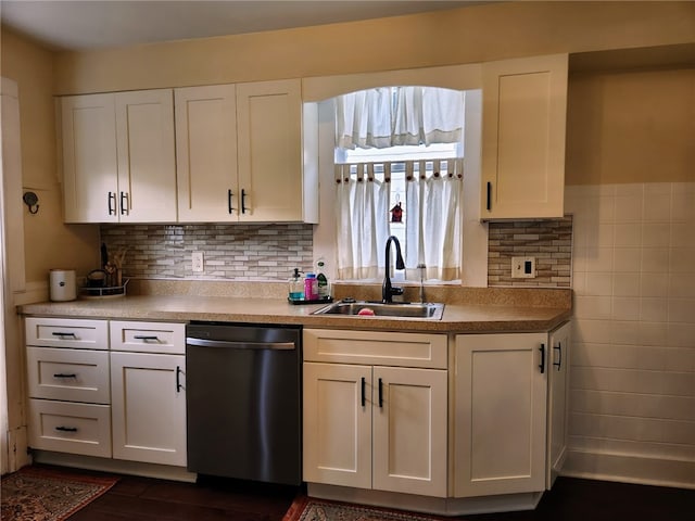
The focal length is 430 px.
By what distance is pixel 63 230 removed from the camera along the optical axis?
267 centimetres

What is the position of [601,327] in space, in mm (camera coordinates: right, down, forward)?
(1346, 354, 2287)

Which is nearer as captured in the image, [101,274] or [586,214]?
[586,214]

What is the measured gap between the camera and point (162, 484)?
2.25 m

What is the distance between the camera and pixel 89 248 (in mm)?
2871

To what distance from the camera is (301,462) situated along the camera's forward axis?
204cm

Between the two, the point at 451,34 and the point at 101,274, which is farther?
the point at 101,274

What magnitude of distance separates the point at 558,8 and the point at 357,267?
5.35 feet

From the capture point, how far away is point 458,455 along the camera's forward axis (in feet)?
6.30

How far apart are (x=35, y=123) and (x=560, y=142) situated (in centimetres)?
286

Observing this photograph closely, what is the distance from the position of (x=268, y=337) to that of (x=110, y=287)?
1337mm

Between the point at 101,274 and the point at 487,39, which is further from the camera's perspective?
the point at 101,274

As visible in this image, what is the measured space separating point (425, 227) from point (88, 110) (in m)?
2.12

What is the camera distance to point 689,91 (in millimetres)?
2156

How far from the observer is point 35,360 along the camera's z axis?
236 centimetres

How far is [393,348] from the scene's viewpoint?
1.93 meters

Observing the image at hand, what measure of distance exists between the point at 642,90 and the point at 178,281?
2849mm

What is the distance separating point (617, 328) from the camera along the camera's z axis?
7.45ft

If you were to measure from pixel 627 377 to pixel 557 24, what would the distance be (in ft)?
5.94

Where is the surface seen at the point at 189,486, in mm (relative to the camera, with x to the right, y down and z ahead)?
(-816, 1169, 2225)

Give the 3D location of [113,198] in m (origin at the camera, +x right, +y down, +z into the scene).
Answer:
(-1.39, -0.37, 2.56)
